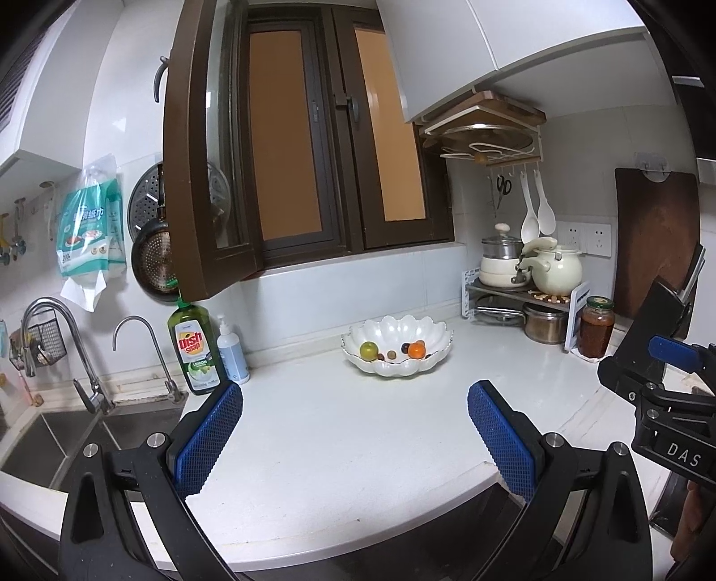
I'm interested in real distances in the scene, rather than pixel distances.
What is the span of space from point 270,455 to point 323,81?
105.5cm

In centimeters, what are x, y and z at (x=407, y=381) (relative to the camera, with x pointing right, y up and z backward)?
(11.8, -17.4, -58.9)

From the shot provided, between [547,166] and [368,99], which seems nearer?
[547,166]

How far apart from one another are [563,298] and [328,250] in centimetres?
71.9

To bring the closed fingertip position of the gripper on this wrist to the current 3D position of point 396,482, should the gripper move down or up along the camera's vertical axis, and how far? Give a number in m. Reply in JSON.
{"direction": "down", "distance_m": 0.222}

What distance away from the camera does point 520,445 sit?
0.217ft

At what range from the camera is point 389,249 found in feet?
2.833

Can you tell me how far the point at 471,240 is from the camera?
89.5cm

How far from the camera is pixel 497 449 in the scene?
80 millimetres

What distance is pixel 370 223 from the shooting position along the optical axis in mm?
835

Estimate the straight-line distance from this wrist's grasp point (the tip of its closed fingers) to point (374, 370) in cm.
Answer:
47.1

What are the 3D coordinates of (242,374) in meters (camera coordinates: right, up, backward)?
(-0.285, -0.181, -0.643)

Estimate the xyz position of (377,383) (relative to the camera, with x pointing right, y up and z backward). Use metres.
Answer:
(0.050, -0.179, -0.599)

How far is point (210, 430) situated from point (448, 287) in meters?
0.911

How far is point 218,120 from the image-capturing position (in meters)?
0.538

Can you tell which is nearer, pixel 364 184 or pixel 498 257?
pixel 498 257

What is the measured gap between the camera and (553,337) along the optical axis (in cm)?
60.8

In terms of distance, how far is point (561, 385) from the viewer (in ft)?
1.465

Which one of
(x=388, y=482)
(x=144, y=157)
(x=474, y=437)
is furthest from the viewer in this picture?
(x=144, y=157)

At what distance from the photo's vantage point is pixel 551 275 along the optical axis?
1.907 feet

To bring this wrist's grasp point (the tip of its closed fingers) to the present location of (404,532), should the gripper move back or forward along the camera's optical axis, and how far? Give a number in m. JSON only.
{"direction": "forward", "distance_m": 0.136}

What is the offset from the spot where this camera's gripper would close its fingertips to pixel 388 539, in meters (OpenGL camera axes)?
(0.045, -0.275, -0.130)

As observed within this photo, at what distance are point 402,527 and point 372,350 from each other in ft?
1.469

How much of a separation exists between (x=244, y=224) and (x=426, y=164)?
0.639m

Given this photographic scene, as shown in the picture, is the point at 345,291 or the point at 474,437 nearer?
the point at 474,437

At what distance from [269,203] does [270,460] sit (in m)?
0.722

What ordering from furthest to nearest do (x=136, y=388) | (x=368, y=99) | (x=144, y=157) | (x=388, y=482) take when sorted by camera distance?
(x=368, y=99), (x=136, y=388), (x=144, y=157), (x=388, y=482)
